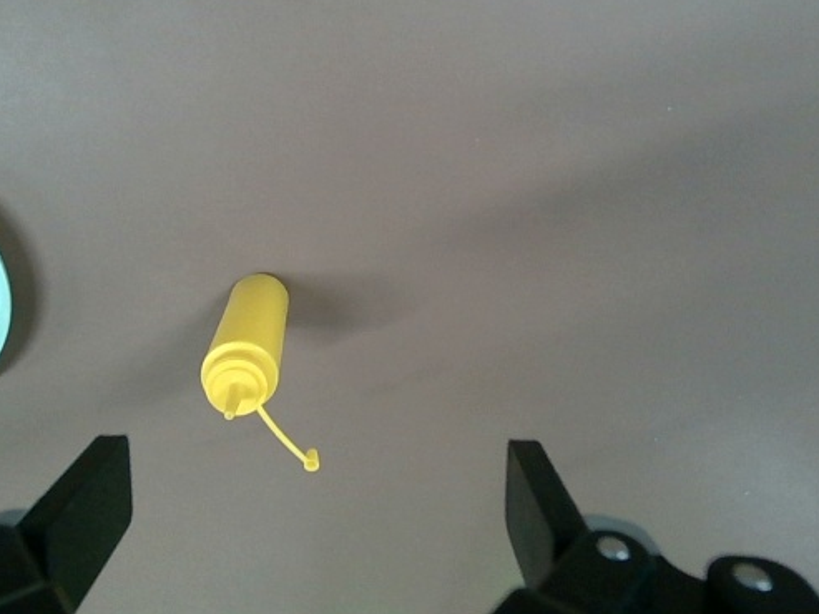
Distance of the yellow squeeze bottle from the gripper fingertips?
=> 9.4 inches
